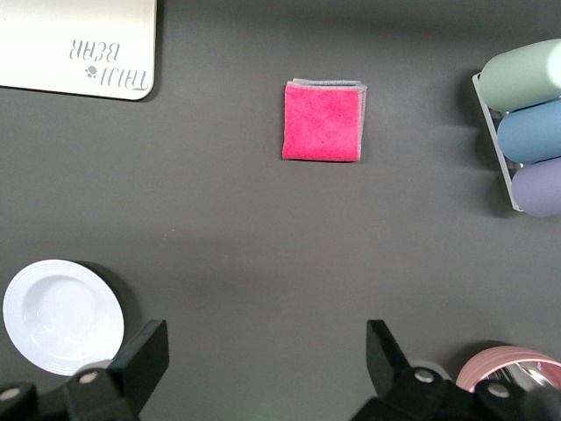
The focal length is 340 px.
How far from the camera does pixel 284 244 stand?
1.878 ft

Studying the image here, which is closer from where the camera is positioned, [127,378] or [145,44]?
[127,378]

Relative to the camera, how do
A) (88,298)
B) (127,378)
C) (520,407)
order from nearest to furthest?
1. (520,407)
2. (127,378)
3. (88,298)

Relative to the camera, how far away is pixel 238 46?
1.717 ft

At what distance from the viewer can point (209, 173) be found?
561mm

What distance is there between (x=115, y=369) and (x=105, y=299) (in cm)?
54.7

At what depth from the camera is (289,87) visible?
1.681ft

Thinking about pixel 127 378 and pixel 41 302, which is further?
pixel 41 302

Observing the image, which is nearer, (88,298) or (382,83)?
(382,83)

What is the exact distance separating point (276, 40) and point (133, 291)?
49.1 centimetres

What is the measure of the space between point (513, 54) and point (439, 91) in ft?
0.375

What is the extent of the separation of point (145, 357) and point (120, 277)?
540mm

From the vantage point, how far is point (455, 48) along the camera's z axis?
1.645 ft

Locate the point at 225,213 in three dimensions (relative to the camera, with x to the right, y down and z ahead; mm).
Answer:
(-96, 3, 571)

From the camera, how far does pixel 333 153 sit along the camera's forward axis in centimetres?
52.4

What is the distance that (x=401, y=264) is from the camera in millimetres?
564

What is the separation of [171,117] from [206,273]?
0.267 m

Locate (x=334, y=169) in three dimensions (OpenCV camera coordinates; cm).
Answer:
(8.3, -6.7, 54.5)

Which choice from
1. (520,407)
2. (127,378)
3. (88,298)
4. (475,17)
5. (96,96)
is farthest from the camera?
(88,298)

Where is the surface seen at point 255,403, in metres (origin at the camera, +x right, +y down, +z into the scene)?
(-0.051, 0.359, 0.629)

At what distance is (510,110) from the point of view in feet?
1.479

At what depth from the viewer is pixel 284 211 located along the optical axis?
22.17 inches
